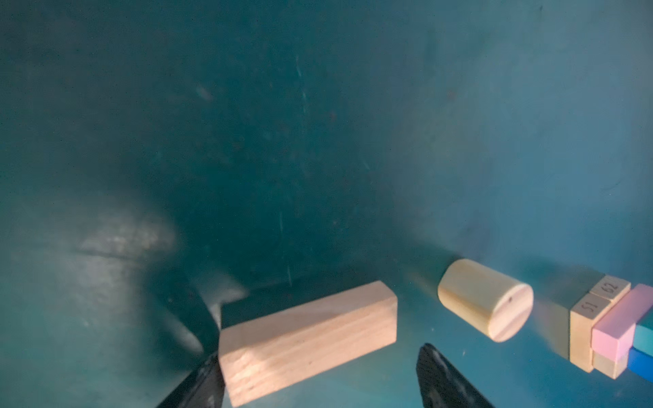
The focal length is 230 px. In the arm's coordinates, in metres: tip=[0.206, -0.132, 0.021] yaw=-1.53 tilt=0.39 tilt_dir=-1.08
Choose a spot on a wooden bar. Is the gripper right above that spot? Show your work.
Wooden bar: pixel (282, 347)
Where the gripper would land: (321, 355)
Offset right in the image ≈ -0.016 m
Offset up in the image ≈ 0.013 m
Image right, in the arm's axes = (cos(yaw), sin(yaw)) = (cos(-1.53), sin(-1.53)) = (0.041, -0.999)
Image up, in the arm's axes = (-sin(yaw), cos(yaw)) = (0.999, 0.041)
Move = offset right × image right + offset up × image up = -0.016 × (0.041, -0.999) + 0.013 × (0.999, 0.041) = (0.012, 0.017) m
Goal = tip + move = (0.206, -0.132) + (0.012, 0.017) = (0.218, -0.115) m
Distance to move = √(0.012² + 0.017²) = 0.021 m
Lined up (within 0.02 m)? 0.021 ≥ 0.02, so no
